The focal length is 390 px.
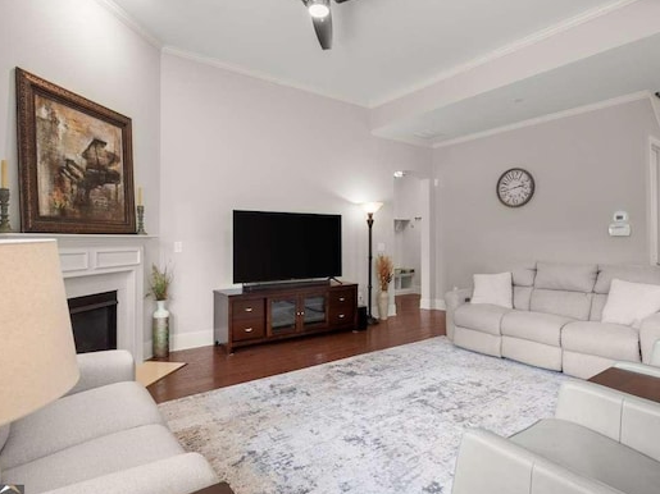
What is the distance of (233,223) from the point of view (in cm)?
434

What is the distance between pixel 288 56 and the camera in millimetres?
4230

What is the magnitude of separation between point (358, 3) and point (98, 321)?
346 cm

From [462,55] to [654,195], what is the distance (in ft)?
9.21

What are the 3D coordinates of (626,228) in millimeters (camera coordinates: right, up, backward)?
(3451, 219, -4337)

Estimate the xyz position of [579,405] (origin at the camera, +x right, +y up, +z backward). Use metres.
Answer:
(1.01, -0.64, -1.54)

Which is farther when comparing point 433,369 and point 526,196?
point 526,196

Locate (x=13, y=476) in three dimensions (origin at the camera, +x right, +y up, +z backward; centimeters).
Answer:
(-102, -75, -135)

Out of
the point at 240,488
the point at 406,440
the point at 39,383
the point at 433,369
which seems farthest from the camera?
the point at 433,369

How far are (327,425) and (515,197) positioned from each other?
4356mm

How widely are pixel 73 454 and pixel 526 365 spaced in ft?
11.6

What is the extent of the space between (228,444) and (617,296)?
345cm

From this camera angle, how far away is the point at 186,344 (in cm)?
429

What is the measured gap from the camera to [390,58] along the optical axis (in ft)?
13.7

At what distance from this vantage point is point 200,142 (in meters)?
4.33

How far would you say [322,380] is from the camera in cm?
331

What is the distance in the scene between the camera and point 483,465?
3.91 ft

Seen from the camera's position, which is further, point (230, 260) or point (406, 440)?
point (230, 260)

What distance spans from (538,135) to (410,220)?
3954mm

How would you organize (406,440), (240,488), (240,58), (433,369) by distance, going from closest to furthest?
(240,488)
(406,440)
(433,369)
(240,58)

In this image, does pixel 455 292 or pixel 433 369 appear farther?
pixel 455 292

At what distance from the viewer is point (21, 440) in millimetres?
1547

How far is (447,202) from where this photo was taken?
6356mm
